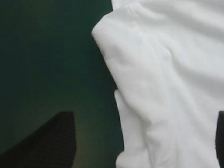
### The teal-green cover at (x=33, y=27), left of the hand or right of it?
Left

### If the end effector travels 10 cm straight along where it's pointed, does it stop short of the teal-green cover at (x=33, y=27)? Yes or no?
Yes

